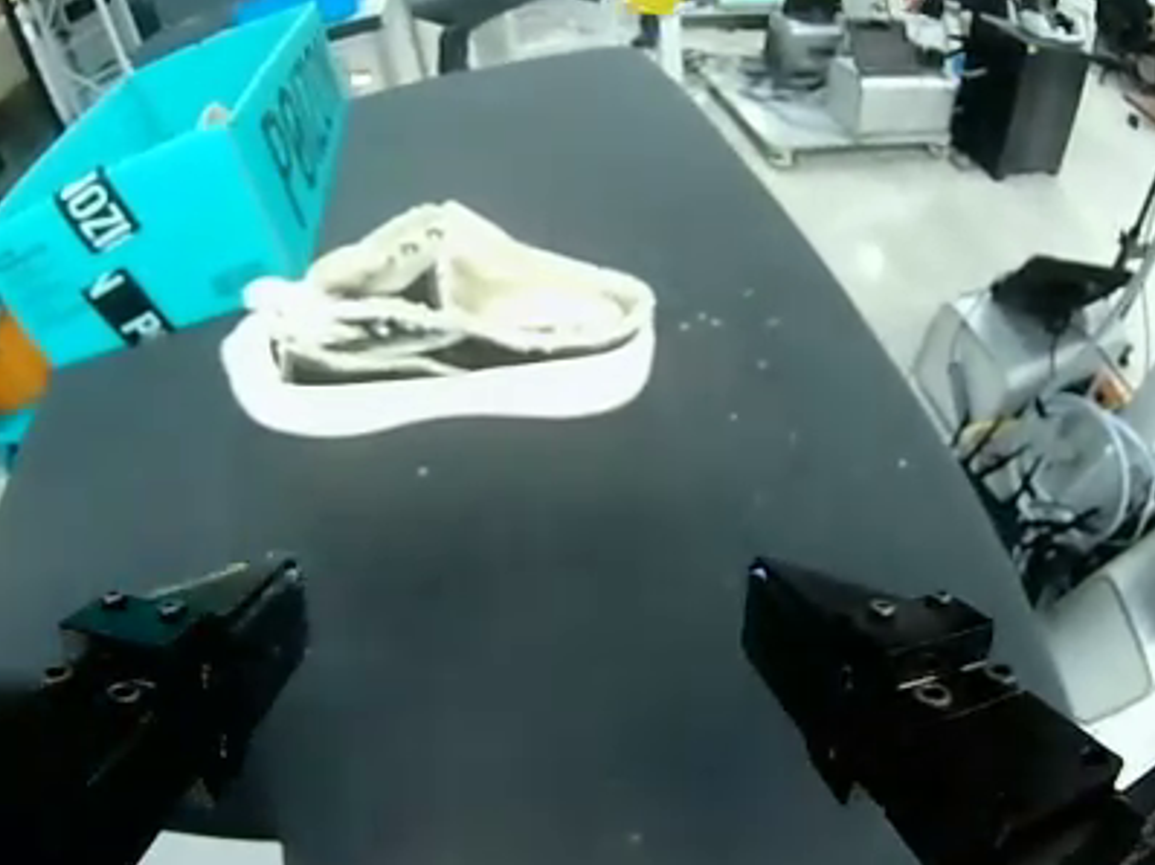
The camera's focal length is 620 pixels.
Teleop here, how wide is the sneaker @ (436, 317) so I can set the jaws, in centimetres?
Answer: 12.0 centimetres.
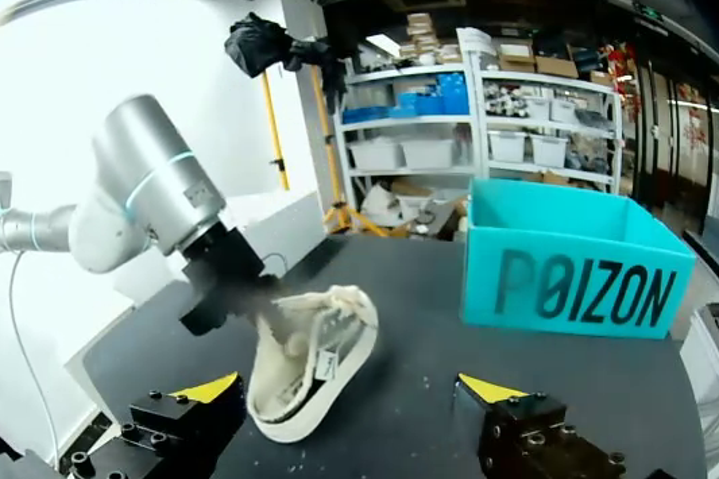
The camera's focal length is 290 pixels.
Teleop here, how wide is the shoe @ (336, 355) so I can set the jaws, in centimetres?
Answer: 12.8 centimetres.
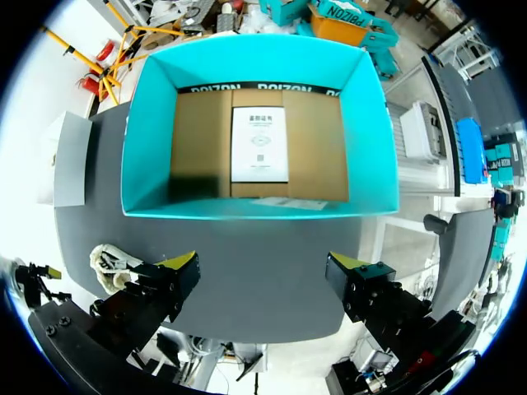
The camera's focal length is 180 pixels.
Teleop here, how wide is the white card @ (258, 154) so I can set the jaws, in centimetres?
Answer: 11.3 centimetres.
